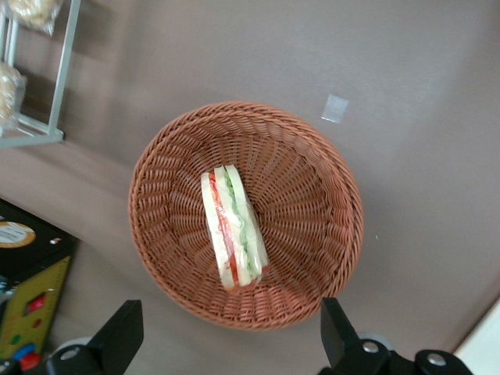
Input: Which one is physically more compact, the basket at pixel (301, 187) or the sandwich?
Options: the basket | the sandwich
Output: the sandwich
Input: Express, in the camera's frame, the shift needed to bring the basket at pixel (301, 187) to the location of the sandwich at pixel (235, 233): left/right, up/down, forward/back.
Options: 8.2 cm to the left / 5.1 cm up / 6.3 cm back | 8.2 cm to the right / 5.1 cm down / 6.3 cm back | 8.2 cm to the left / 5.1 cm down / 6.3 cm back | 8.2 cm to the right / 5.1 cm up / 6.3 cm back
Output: 8.2 cm to the left / 5.1 cm down / 6.3 cm back
